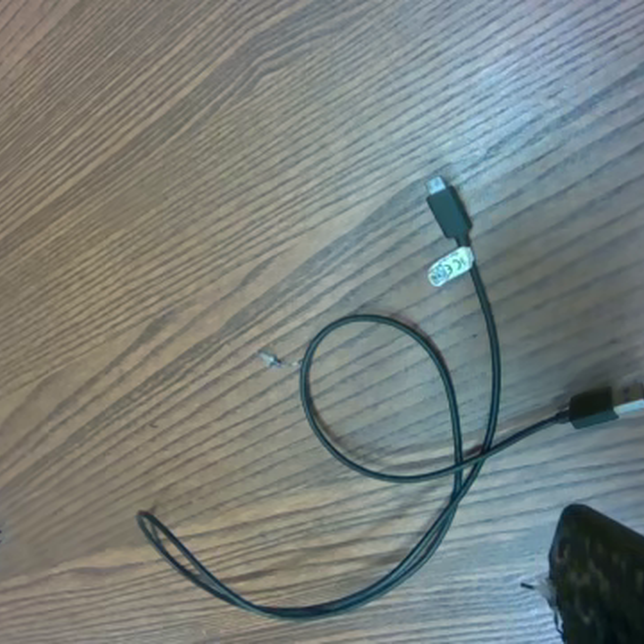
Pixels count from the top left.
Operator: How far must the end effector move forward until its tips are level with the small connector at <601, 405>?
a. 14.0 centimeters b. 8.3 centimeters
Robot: a. 14.0 centimeters
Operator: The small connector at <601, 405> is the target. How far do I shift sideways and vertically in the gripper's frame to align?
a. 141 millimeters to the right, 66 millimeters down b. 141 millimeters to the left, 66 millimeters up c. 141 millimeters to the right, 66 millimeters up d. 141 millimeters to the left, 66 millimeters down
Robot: a. 141 millimeters to the right, 66 millimeters down
